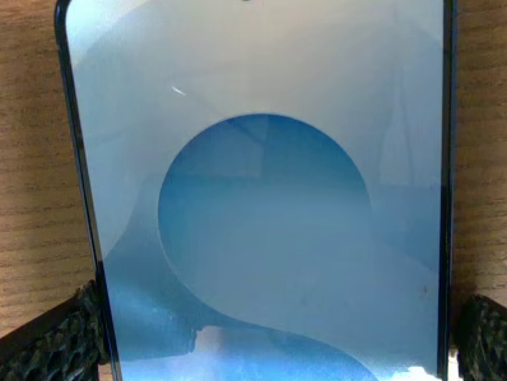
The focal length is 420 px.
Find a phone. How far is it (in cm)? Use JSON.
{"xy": [260, 69], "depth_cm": 7.6}
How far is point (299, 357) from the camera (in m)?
0.090
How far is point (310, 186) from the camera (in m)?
0.081
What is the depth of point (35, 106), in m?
0.090
